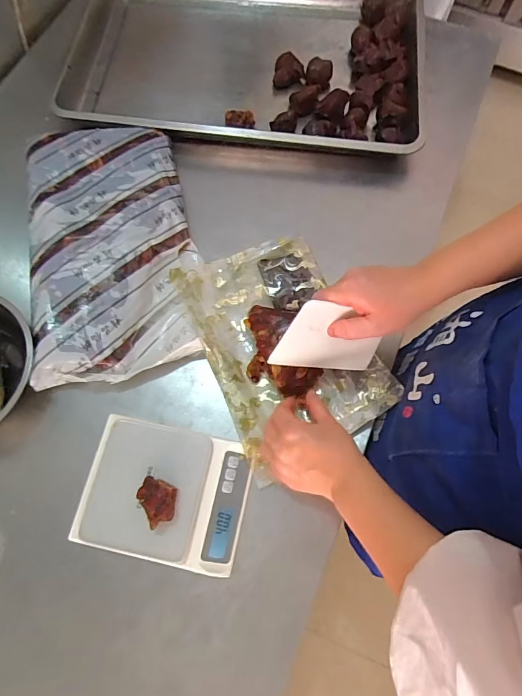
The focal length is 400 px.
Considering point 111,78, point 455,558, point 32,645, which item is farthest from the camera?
point 111,78

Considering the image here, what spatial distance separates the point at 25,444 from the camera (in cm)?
51.3

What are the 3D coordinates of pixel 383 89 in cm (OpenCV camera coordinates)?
(20.2, -42.7, 65.8)

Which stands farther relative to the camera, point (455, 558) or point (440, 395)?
point (440, 395)

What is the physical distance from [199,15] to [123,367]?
689mm

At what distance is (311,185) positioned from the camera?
25.51 inches

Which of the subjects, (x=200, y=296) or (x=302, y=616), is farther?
(x=200, y=296)

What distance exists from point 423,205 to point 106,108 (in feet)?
1.850

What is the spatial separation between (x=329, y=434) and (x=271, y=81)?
24.62 inches

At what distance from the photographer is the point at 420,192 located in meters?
0.645

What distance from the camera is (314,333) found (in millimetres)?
448

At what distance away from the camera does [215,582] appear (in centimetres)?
46.0

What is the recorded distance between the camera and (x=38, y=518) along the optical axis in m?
0.484

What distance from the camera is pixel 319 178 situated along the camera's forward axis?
25.53 inches

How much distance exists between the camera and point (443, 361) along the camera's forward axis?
15.40 inches

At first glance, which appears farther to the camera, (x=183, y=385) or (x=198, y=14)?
(x=198, y=14)

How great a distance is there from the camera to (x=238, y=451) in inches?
19.26

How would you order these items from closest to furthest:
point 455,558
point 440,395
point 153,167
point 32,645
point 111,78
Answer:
point 455,558
point 440,395
point 32,645
point 153,167
point 111,78

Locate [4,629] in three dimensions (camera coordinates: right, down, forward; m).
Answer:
(-0.282, 0.311, 0.439)

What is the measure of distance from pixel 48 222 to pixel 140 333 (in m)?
0.193

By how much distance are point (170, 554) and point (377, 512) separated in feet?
0.760

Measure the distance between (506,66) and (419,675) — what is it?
86.74 inches

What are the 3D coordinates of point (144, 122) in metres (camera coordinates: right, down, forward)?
(-0.183, -0.353, 0.625)
